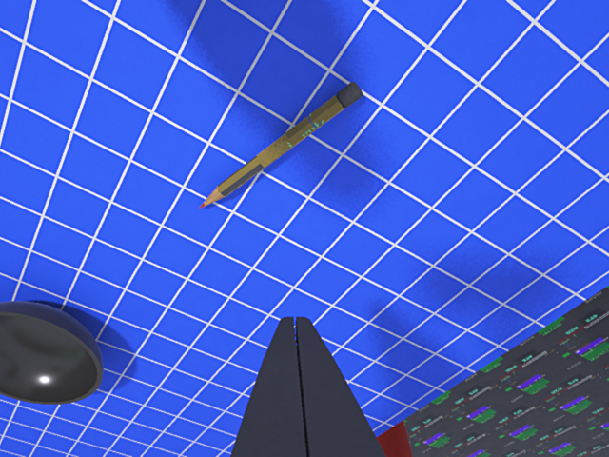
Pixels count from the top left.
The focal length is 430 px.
What's the camera depth reading for the pencil seen at [286, 141]? Answer in centimetres.
18.8 cm.
Quick one: depth of the bowl seen at [28, 352]? Answer in centimetres.
27.2 cm.
i need the depth for the spot at pixel [228, 293]
Answer in centimetres.
25.2 cm.
Estimate how far from the lens the spot at pixel [152, 66] is. Answer in centimetres.
17.3 cm.
Distance of the spot at pixel [324, 69] from the lens? Answer in centimetres.
17.8 cm.
